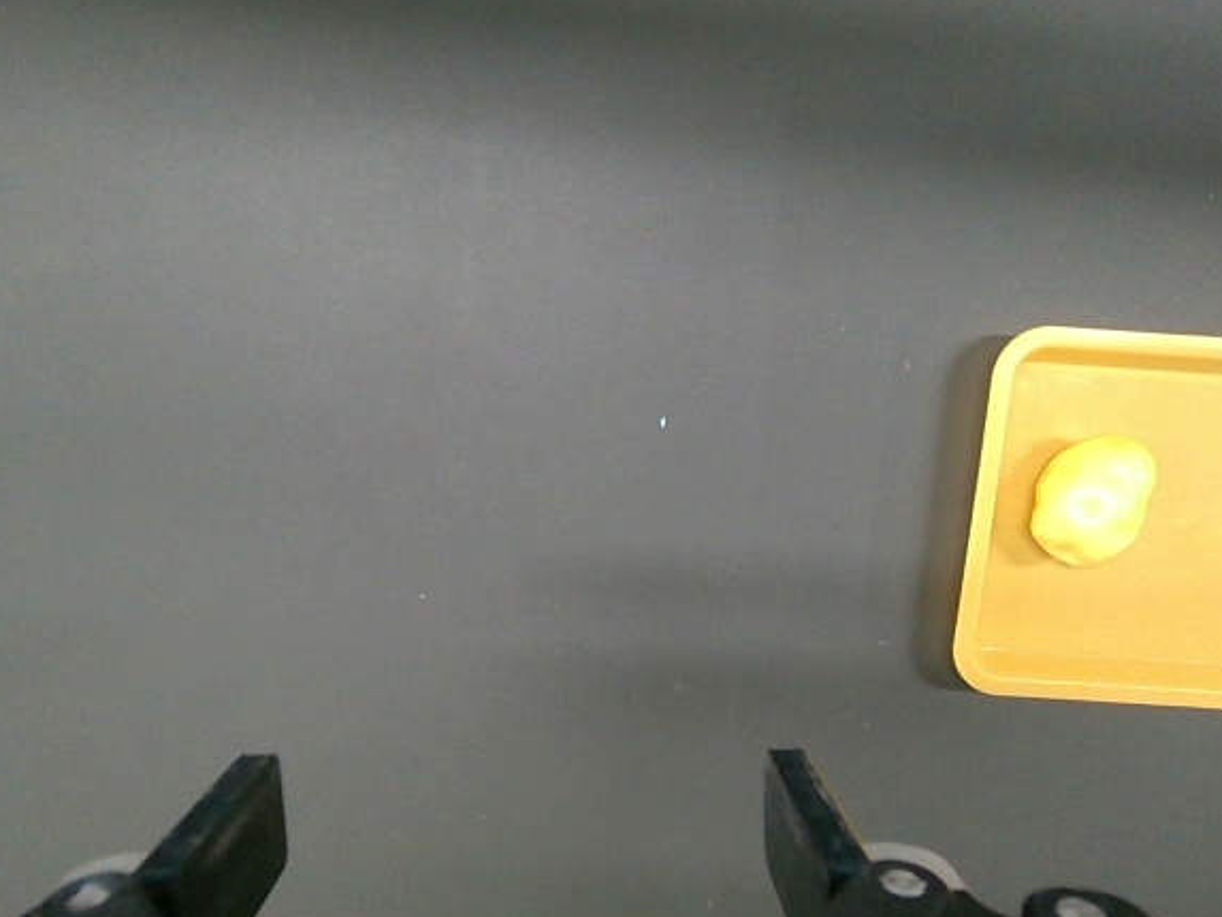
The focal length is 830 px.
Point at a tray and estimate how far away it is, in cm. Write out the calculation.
Position in the image: (1148, 628)
Edge pixels: (1102, 700), (1125, 334)
Size in pixels = √((1125 − 1102)² + (700 − 334)²) = 367 px
Real size ≈ 26.5 cm
Distance from the camera = focal length × real size / size in pixels = 830 × 26.5 / 367 = 59.9 cm
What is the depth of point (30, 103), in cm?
56.4
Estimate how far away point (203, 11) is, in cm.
55.3
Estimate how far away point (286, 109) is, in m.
0.564
